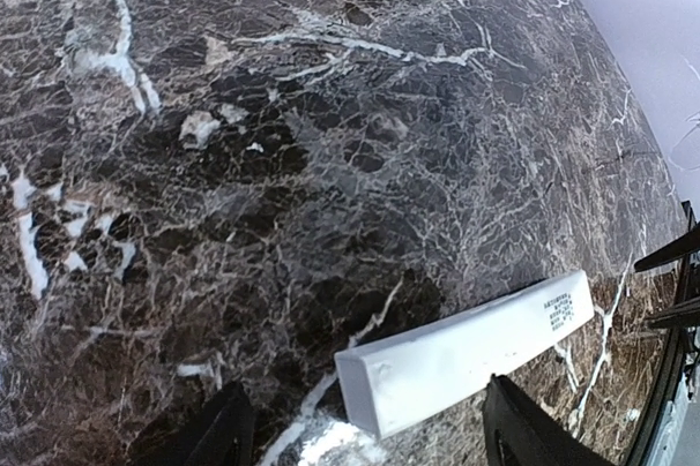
L/R offset to the white bar at pixel (399, 380) from the tips in centimetres? Reply in plain English.
Answer:
Looks like 1.0cm right.
